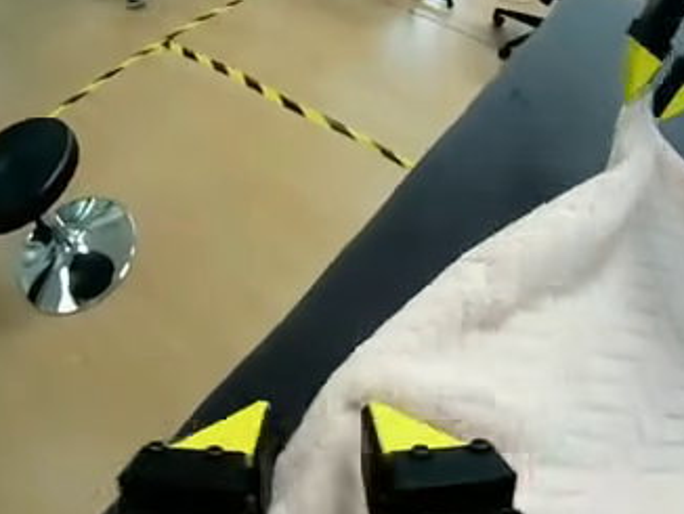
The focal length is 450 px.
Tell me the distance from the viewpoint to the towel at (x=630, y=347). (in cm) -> Somewhere near 19.1cm.
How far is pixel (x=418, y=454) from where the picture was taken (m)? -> Pixel (x=418, y=454) sits about 0.087m away.
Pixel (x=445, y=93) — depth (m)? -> Somewhere near 1.535m.
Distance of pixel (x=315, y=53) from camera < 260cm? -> Yes.
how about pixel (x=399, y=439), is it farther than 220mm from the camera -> No.
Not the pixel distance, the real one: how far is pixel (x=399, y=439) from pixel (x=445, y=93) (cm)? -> About 162.1cm.
